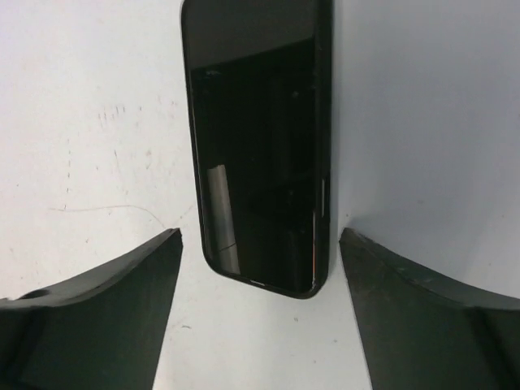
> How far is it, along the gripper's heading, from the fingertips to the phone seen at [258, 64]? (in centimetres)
5.6
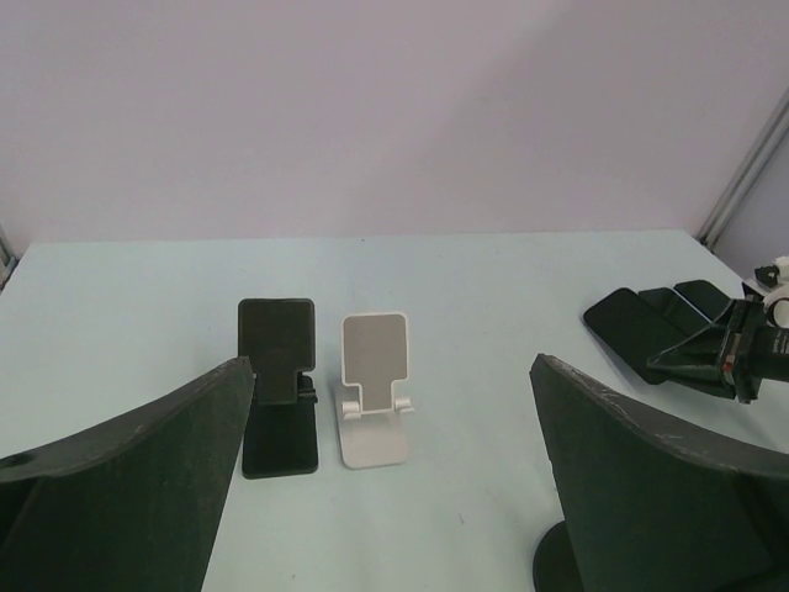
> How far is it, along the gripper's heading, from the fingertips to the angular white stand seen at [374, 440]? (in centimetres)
11.6
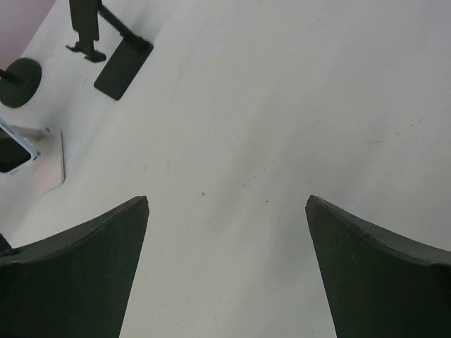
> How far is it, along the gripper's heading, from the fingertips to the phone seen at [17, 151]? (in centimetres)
19.8
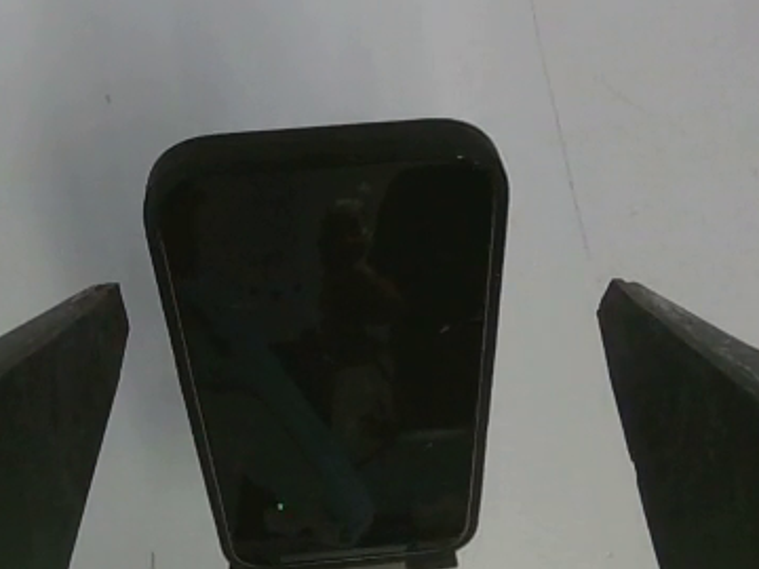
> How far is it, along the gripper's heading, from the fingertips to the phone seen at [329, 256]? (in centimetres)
1.8
